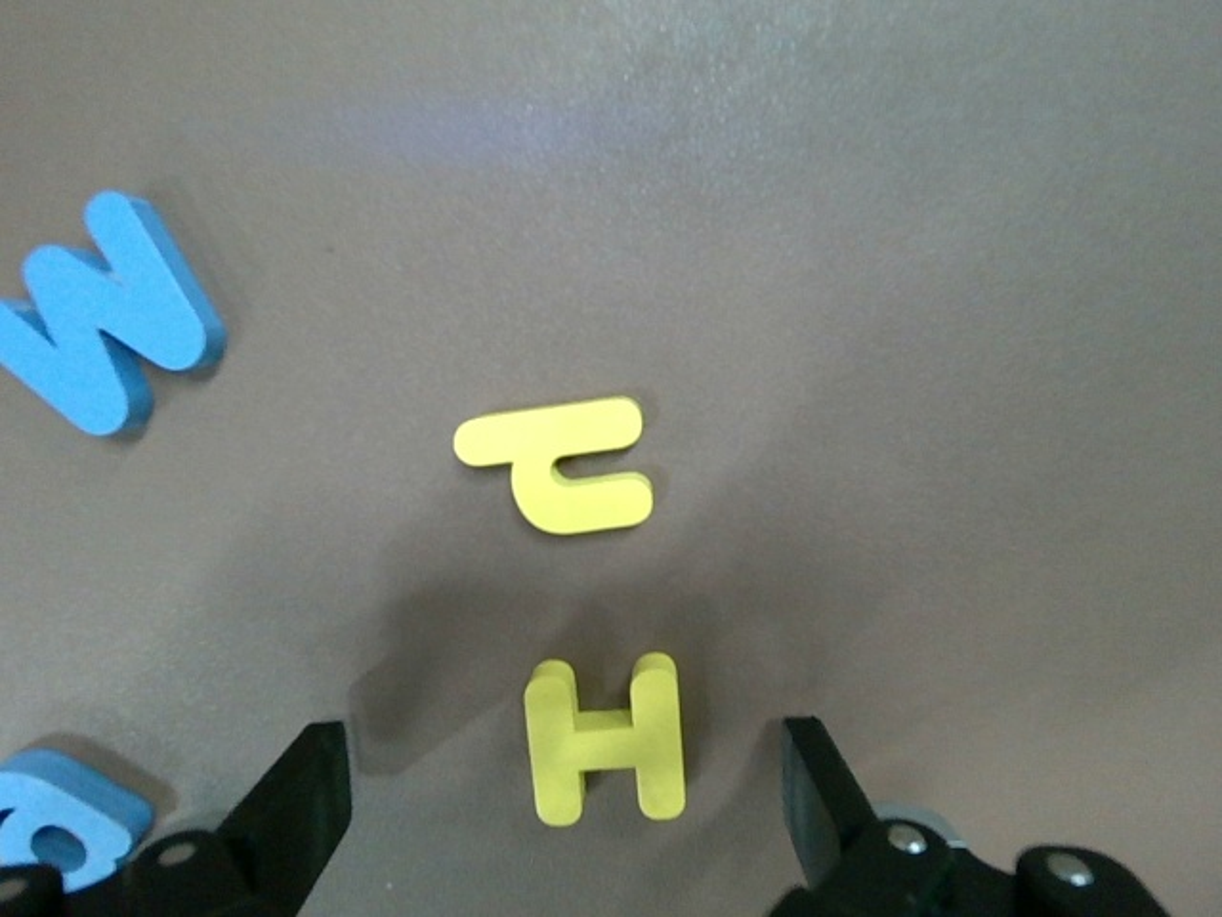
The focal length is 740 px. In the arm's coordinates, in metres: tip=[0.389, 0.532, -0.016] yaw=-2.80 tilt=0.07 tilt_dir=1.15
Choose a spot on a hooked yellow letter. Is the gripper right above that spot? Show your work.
Hooked yellow letter: pixel (533, 469)
Spot straight below the gripper: (566, 730)
Offset right in the image ≈ -0.002 m
Offset up in the image ≈ 0.062 m
Image right, in the arm's axes = (cos(yaw), sin(yaw)) = (cos(-2.80), sin(-2.80)) = (-0.942, -0.335)
Image up, in the arm's axes = (-sin(yaw), cos(yaw)) = (0.335, -0.942)
Move = offset right * image right + offset up * image up = -0.002 * (-0.942, -0.335) + 0.062 * (0.335, -0.942) = (0.023, -0.058) m
Target = tip + move = (0.389, 0.532) + (0.023, -0.058) = (0.412, 0.474) m
Distance to move = sqrt(0.023^2 + (-0.058)^2) = 0.062 m
Lined up (within 0.02 m)? 0.062 >= 0.02, so no
